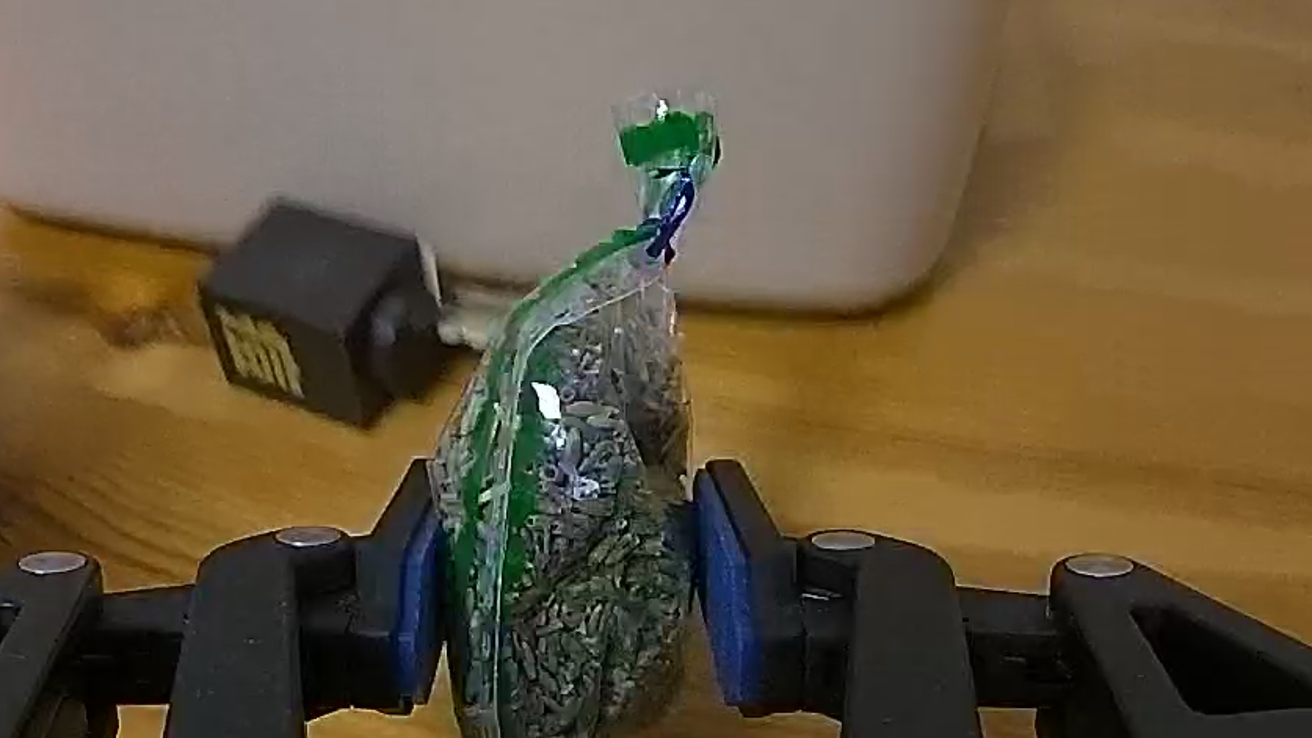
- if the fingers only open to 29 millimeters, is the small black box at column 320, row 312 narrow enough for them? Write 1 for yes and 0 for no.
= 0
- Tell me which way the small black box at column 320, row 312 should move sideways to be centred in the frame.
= right
